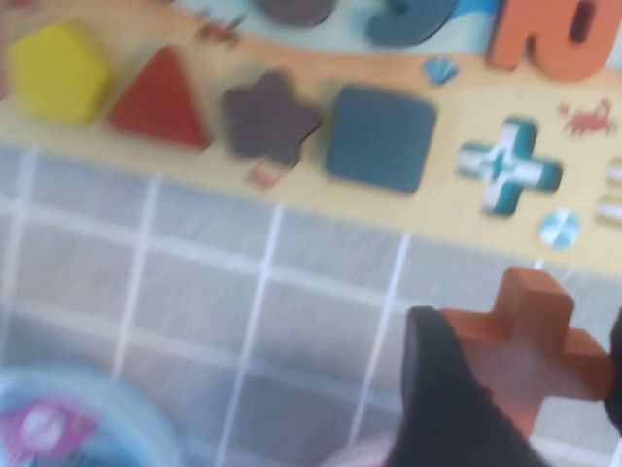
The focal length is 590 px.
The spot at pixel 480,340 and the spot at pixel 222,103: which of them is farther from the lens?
the spot at pixel 222,103
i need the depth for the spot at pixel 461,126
approx. 215 millimeters
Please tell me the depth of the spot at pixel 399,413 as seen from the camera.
approx. 231 millimeters
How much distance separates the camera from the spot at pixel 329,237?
approx. 228 millimeters
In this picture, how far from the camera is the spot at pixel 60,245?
approx. 240 millimeters
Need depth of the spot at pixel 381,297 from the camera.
approx. 228 millimeters
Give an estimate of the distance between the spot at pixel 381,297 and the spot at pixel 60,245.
approx. 131 millimeters
